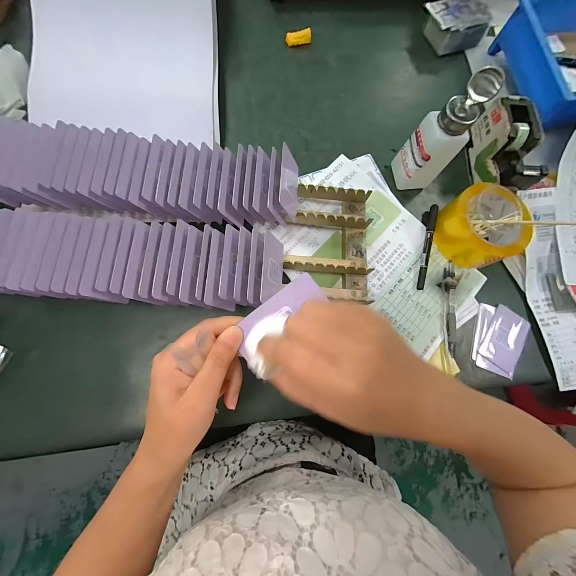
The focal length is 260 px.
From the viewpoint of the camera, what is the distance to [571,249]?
40.0cm

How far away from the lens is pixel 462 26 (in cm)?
46.4

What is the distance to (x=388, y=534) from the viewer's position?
0.20m

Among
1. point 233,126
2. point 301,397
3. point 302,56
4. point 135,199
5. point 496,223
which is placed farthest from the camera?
point 302,56

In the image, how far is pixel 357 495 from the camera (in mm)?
239

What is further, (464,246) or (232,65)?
(232,65)

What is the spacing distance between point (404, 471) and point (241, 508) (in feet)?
3.44

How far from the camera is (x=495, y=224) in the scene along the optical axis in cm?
37.9

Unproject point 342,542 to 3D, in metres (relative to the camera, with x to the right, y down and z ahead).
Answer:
(0.042, 0.195, 0.203)

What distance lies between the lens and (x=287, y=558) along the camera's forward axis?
0.640 ft

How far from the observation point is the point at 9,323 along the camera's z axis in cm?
32.4

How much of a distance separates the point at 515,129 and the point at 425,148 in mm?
148

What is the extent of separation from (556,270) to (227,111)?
1.850ft

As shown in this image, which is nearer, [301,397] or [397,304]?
[301,397]

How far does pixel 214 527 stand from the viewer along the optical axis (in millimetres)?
210

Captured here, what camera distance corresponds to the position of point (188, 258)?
0.957 feet

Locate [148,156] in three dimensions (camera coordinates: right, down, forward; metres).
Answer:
(-0.162, -0.152, 0.307)

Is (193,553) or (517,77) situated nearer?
(193,553)

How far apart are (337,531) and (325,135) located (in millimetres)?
493

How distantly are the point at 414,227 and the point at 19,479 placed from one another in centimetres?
144.8

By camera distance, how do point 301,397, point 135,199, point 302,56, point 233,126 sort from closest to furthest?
1. point 301,397
2. point 135,199
3. point 233,126
4. point 302,56

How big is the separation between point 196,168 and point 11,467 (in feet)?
4.20

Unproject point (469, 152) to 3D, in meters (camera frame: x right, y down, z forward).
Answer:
(0.298, -0.223, 0.434)
